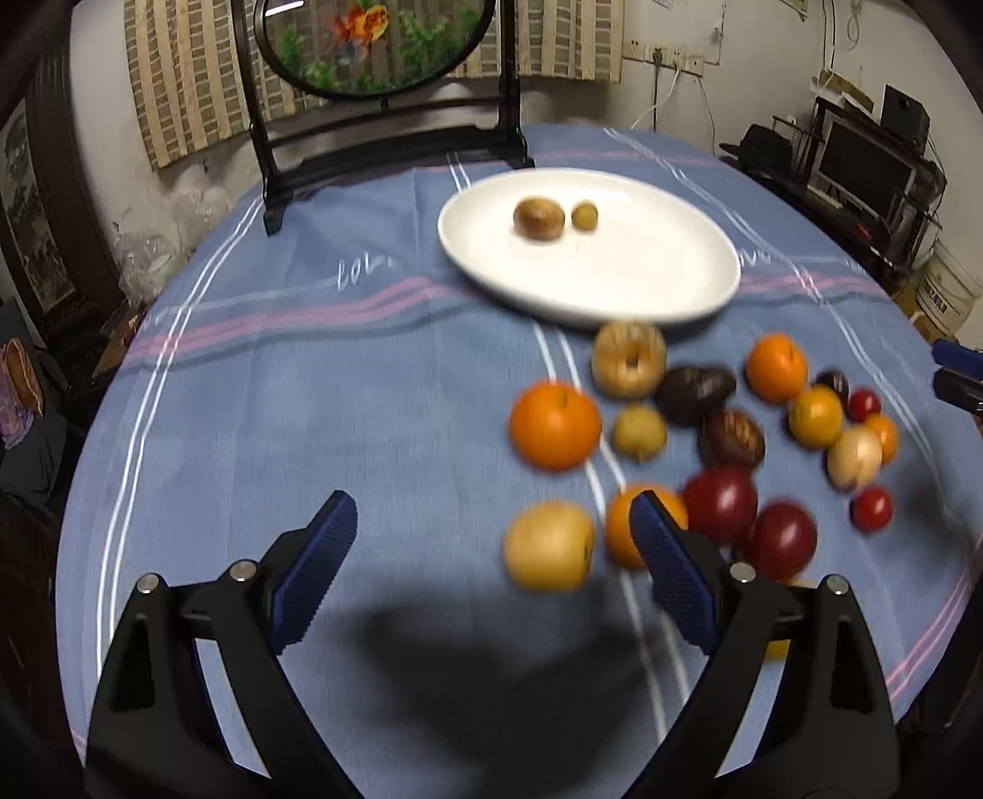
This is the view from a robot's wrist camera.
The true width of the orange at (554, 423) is 4.2 centimeters.
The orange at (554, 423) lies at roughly 16.5 centimeters from the camera.
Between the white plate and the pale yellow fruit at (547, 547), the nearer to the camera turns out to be the pale yellow fruit.
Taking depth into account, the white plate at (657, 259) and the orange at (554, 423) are 21.9 centimeters apart.
